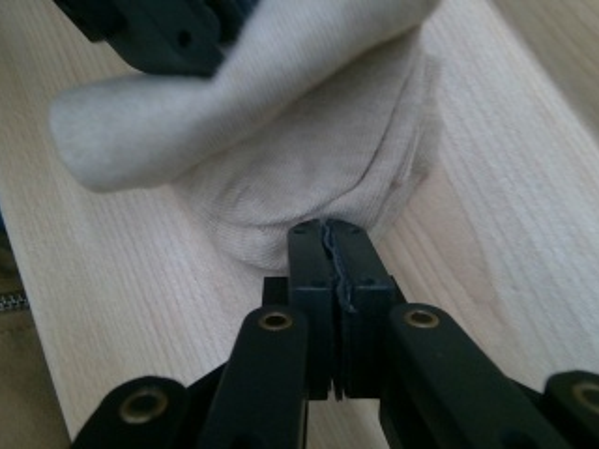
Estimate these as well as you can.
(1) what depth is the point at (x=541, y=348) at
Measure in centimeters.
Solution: 10.3 centimeters
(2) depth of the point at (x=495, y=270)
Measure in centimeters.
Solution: 10.8 centimeters
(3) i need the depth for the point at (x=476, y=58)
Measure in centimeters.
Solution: 12.0 centimeters
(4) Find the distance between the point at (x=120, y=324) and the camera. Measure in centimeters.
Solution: 11.9 centimeters
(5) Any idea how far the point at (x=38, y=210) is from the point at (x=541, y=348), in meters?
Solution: 0.153 meters
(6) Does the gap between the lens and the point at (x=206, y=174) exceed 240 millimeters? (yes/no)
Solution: no
